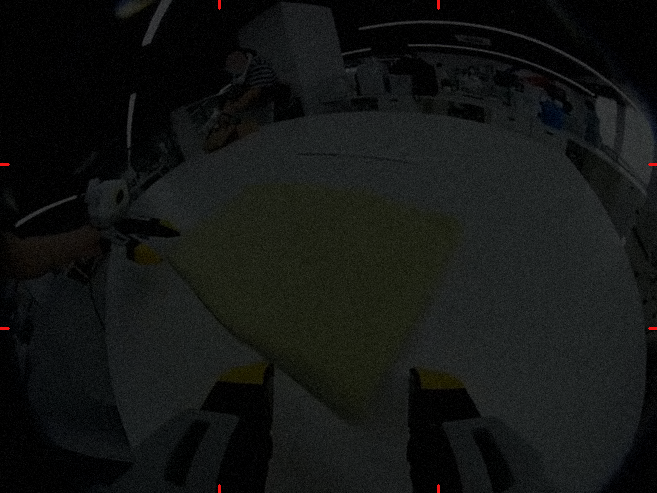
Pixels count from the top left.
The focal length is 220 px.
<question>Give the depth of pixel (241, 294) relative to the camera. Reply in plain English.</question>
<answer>From where the picture was taken, pixel (241, 294) is about 189 mm away.</answer>
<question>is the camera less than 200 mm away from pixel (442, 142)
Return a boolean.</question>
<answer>False</answer>
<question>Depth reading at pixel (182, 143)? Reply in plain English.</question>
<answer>Measured from the camera, pixel (182, 143) is 3681 mm away.</answer>
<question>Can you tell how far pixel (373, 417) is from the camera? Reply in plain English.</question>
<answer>The distance between the camera and pixel (373, 417) comes out to 107 mm.</answer>
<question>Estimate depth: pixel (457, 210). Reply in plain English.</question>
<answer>In this image, the depth of pixel (457, 210) is roughly 224 mm.</answer>
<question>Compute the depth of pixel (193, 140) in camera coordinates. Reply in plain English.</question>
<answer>The camera is separated from pixel (193, 140) by 3840 mm.</answer>
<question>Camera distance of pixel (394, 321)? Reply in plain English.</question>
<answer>Pixel (394, 321) sits 147 mm from the camera.</answer>
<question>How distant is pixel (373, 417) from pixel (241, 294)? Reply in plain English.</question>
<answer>Measured in 3D, the distance from pixel (241, 294) to pixel (373, 417) is 153 mm.</answer>
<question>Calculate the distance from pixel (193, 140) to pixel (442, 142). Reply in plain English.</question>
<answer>The real-world distance between pixel (193, 140) and pixel (442, 142) is approximately 5844 mm.</answer>
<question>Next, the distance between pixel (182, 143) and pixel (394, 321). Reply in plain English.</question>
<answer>Straight-line distance, pixel (182, 143) to pixel (394, 321): 6031 mm.</answer>
